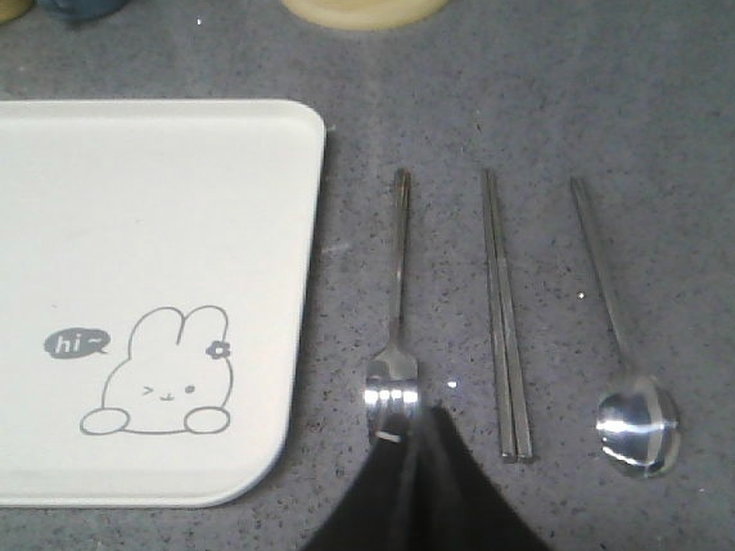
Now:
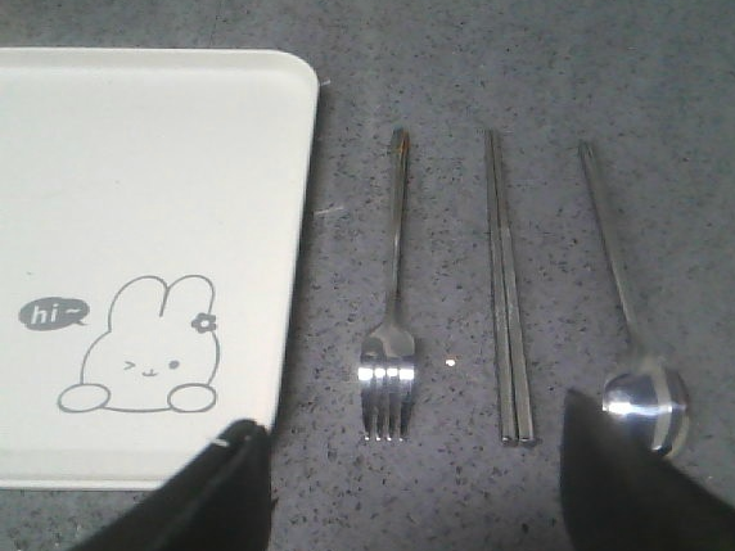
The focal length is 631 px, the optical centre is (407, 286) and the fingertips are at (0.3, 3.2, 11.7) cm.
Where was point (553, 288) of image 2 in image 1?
[548, 313]
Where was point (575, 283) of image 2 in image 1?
[569, 308]
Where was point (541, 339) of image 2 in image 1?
[538, 361]
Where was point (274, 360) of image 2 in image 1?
[285, 384]
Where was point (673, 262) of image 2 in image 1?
[662, 288]
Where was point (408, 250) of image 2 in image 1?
[410, 280]
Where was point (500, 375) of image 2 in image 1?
[499, 395]
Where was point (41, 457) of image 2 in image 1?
[64, 478]
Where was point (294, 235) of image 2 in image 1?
[303, 268]
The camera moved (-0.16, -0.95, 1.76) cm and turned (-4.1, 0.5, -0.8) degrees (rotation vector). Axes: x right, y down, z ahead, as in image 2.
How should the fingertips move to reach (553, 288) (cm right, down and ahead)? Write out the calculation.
Match in image 1: (548, 313)
Lens distortion: small
Corrected for the turn = (548, 313) rotated by (4.1, -0.5, 0.8) degrees = (542, 270)
Disparity in y = 270 - 288 = -18 px
Pixels from centre = 270 - 286 = -16 px
Depth = (focal length * move down - pixels from centre * move ahead) / disparity = (631 * (-0.95) - (-16) * 1.76) / (-18) = (-599.45 - (-28.16)) / (-18) = -571.29 / (-18) = 31.7 cm
Right of the camera = (x - centre x) * depth / focal length = (553 - 407) * 31.7 / 631 = 7.3 cm
Down from the camera = (y - centre y) * depth / focal length = (288 - 286) * 31.7 / 631 = 0.1 cm
Offset = (right, down, depth) - fingertips = (7.3, 0.1, 31.7) - (0.3, 3.2, 11.7) = (7.0, -3.1, 20.0) cm
Between the fingers? no
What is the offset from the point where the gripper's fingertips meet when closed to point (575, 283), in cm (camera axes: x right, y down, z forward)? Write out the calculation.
Match in image 1: (569, 308)
Lens distortion: small
Corrected for the turn = (569, 308) rotated by (4.1, -0.5, 0.8) degrees = (563, 265)
Disparity in y = 265 - 283 = -18 px
Pixels from centre = 265 - 286 = -21 px
Depth = (focal length * move down - pixels from centre * move ahead) / disparity = (631 * (-0.95) - (-21) * 1.76) / (-18) = (-599.45 - (-36.96)) / (-18) = -562.49 / (-18) = 31.2 cm
Right of the camera = (x - centre x) * depth / focal length = (575 - 407) * 31.2 / 631 = 8.3 cm
Down from the camera = (y - centre y) * depth / focal length = (283 - 286) * 31.2 / 631 = -0.1 cm
Offset = (right, down, depth) - fingertips = (8.3, -0.1, 31.2) - (0.3, 3.2, 11.7) = (8.0, -3.3, 19.5) cm
Between the fingers? no
